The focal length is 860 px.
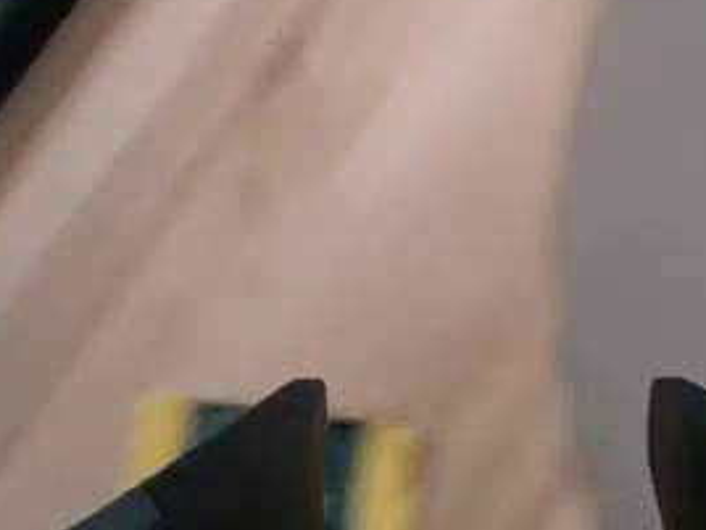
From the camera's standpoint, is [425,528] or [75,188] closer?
[425,528]

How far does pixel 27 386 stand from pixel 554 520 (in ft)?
0.416

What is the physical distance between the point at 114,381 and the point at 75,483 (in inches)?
0.96

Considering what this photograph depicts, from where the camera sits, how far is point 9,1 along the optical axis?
22.9 cm

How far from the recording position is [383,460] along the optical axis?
0.174 meters

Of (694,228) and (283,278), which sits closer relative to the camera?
(694,228)

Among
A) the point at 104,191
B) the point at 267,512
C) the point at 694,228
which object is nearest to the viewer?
the point at 267,512

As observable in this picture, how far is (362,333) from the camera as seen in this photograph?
0.183 meters

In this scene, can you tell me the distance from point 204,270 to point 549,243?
0.079 m

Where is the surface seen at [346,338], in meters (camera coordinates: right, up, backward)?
(-0.001, -0.016, -0.184)

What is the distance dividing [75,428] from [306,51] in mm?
104

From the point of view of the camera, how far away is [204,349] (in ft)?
0.639

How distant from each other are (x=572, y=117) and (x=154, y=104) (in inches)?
4.10

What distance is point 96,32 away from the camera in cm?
23.1

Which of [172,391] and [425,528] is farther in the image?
[172,391]

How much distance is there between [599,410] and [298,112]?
97 millimetres

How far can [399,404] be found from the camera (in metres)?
0.176

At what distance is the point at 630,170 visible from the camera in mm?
173

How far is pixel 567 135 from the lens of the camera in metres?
0.179

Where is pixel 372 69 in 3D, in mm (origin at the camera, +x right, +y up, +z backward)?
(5, 45, -200)

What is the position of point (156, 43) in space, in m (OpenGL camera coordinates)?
(-0.050, 0.057, -0.223)

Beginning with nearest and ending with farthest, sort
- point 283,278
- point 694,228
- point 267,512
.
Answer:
point 267,512, point 694,228, point 283,278

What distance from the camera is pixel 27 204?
22.3 cm
